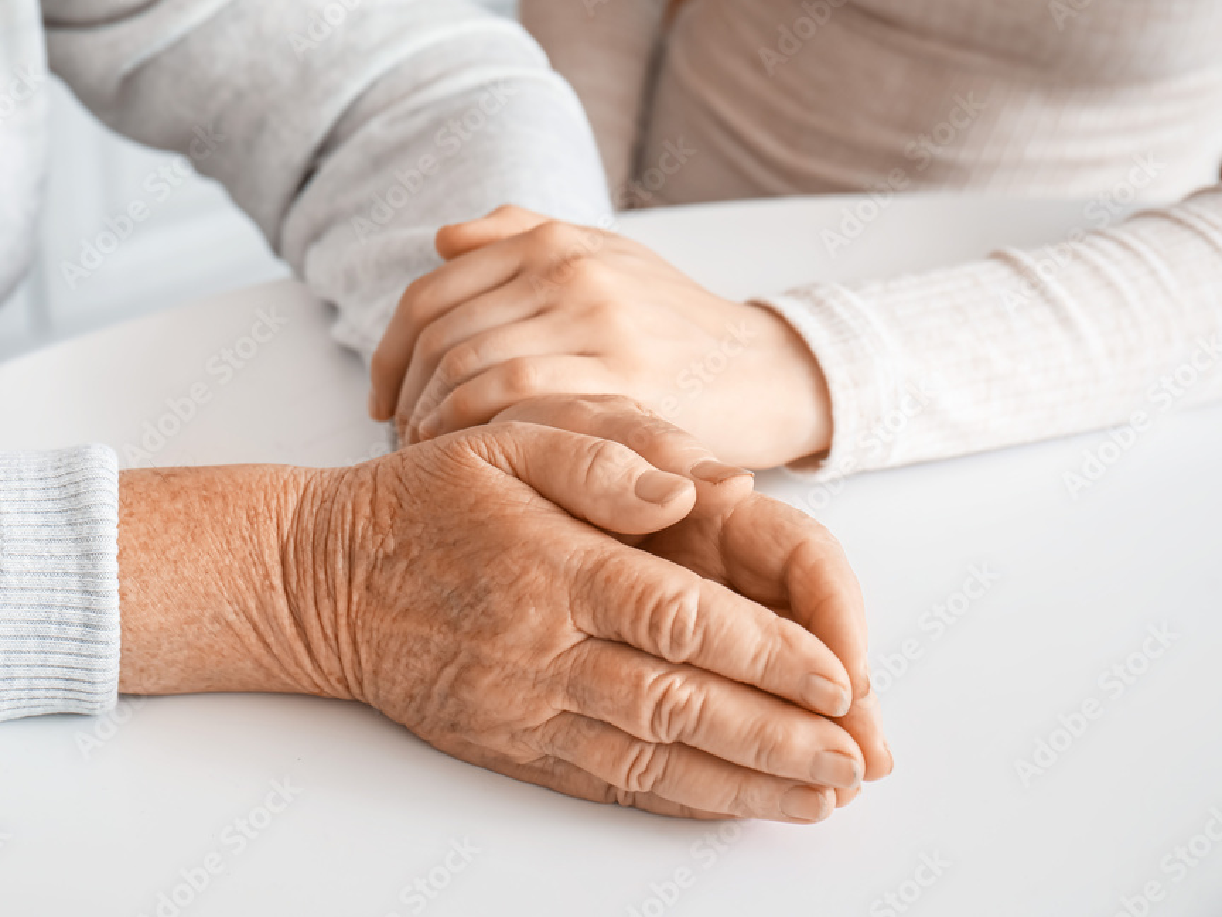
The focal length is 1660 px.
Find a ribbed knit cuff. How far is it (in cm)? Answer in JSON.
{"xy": [53, 585], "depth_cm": 51.0}
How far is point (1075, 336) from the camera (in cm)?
64.3
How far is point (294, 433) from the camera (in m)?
0.635
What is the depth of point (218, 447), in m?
0.622
